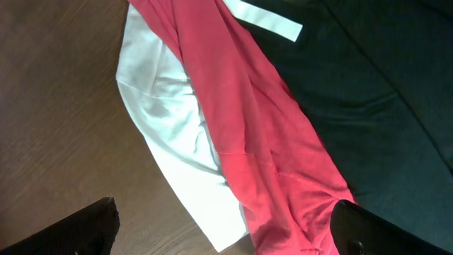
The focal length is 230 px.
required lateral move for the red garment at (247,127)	right
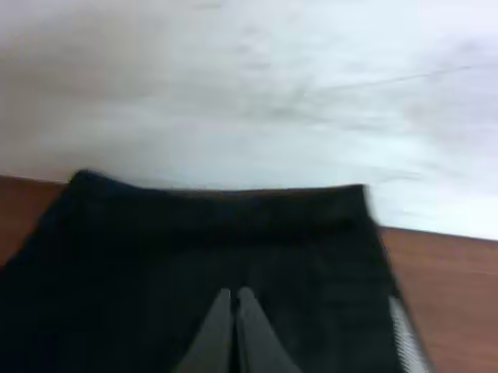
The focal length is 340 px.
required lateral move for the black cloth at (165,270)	left
